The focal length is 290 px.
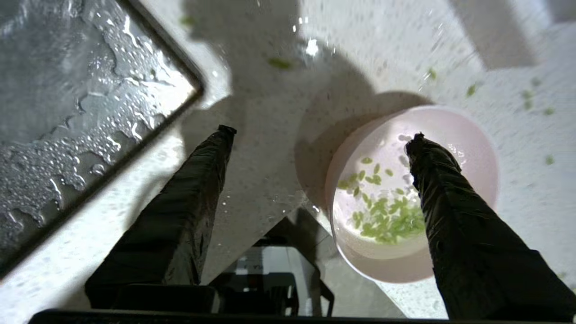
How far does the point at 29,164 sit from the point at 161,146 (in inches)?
3.46

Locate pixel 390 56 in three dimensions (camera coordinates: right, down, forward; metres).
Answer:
(0.083, -0.089, 0.238)

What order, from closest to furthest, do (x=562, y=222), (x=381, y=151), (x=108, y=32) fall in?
(x=108, y=32), (x=381, y=151), (x=562, y=222)

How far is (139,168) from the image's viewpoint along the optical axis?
0.212 m

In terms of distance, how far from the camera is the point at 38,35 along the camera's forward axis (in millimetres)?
180

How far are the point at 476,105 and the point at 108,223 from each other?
327 mm

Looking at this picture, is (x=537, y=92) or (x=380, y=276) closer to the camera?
(x=380, y=276)

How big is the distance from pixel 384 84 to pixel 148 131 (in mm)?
187

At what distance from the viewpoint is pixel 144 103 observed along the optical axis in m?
0.204

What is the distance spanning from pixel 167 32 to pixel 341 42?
0.413 ft

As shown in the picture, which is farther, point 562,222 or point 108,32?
point 562,222

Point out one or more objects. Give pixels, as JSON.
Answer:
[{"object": "bowl", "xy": [449, 117]}]

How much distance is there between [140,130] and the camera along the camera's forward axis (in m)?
0.208

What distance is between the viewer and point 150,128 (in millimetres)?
209

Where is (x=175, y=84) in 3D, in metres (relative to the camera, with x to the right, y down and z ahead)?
(-0.079, -0.057, 0.205)

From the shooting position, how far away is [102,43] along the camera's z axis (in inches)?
7.43

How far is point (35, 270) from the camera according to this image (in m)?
0.214

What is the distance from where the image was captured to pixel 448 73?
0.835ft
